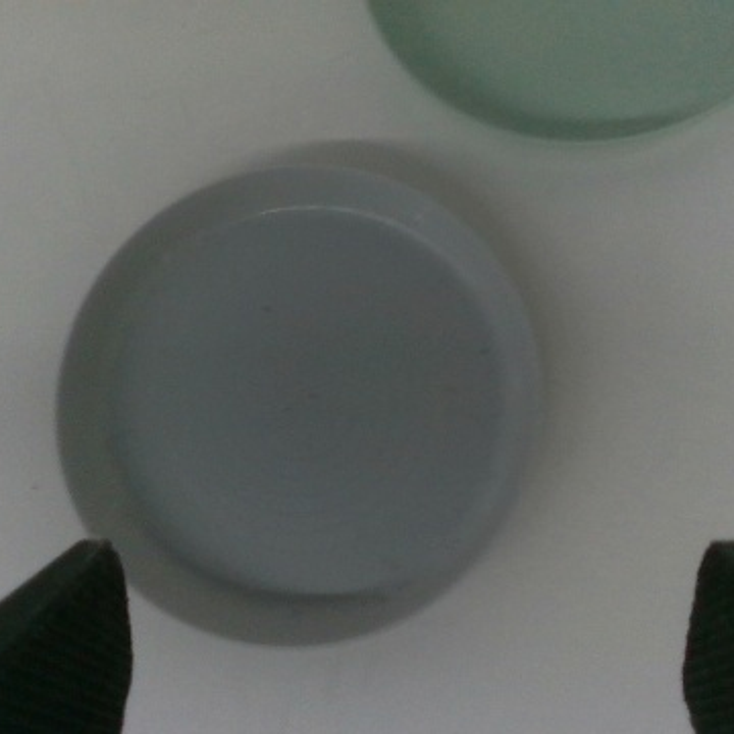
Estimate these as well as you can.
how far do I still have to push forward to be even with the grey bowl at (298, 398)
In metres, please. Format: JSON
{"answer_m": 0.232}
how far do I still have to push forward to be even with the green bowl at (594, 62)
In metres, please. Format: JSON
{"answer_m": 0.295}
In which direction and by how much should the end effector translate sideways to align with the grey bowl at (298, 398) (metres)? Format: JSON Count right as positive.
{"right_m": -0.031}
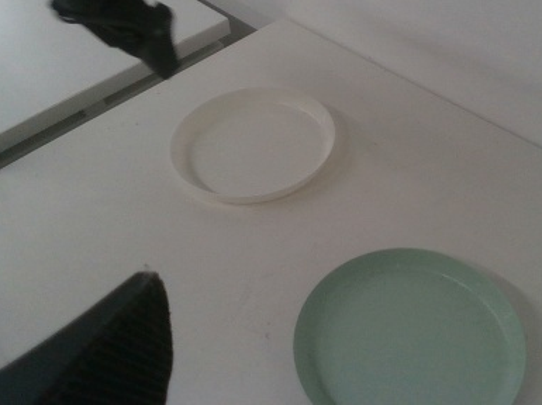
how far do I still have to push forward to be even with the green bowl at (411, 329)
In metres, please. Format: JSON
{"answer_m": 0.351}
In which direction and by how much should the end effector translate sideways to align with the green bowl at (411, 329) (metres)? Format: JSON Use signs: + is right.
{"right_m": 0.061}
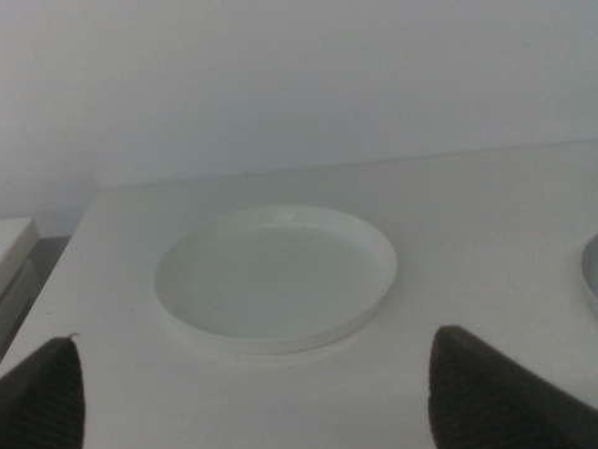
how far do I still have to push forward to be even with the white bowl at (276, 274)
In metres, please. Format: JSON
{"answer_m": 0.309}
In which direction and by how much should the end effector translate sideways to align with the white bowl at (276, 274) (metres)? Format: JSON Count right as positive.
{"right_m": 0.027}
